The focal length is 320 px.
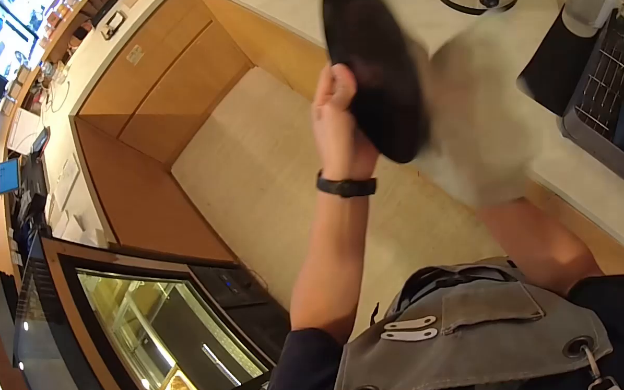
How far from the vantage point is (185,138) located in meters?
2.030

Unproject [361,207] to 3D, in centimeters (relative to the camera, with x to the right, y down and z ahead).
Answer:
(5.7, 1.5, 37.5)

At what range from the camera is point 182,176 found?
203.5 cm

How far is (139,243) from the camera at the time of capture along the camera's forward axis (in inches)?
55.71

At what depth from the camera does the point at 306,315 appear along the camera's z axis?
0.401 metres

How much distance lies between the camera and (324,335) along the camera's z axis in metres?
0.393

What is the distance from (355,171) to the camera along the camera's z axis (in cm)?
35.0

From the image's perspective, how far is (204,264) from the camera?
4.554 feet

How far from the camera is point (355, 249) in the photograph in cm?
38.8

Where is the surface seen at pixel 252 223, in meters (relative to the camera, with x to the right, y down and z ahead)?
(-0.335, 0.159, 1.776)

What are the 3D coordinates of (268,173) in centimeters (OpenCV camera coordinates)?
(-24.5, -11.4, 177.8)

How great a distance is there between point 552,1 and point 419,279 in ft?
2.837

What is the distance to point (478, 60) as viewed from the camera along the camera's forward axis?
0.255 meters

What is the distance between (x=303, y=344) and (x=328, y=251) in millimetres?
136
